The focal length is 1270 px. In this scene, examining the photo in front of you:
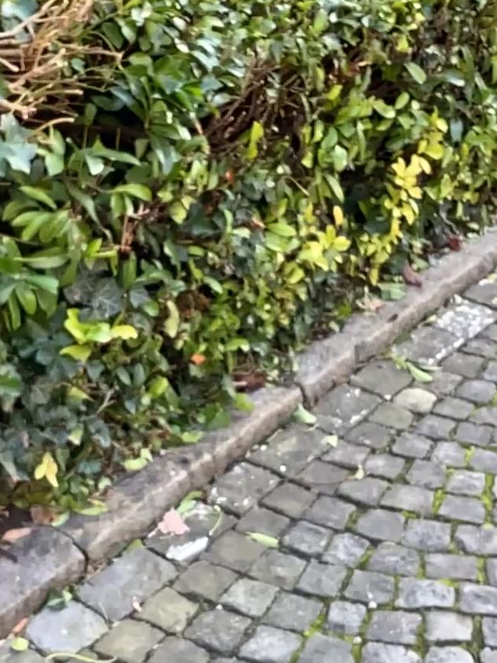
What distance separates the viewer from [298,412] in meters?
2.97

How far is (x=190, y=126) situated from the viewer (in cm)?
269

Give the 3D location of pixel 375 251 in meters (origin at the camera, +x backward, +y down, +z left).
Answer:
(-3.45, -0.21, -0.34)

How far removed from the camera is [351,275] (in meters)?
3.38

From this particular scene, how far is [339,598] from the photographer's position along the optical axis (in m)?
2.41

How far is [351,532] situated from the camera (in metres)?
2.60

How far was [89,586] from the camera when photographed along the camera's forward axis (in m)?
2.40

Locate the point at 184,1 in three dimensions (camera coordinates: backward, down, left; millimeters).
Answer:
(-2621, -680, 131)

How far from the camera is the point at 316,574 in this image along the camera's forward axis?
248 cm

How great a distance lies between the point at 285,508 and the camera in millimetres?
2656

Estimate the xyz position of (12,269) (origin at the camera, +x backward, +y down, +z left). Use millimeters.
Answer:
(-2333, -114, 438)

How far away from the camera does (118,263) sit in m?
2.54
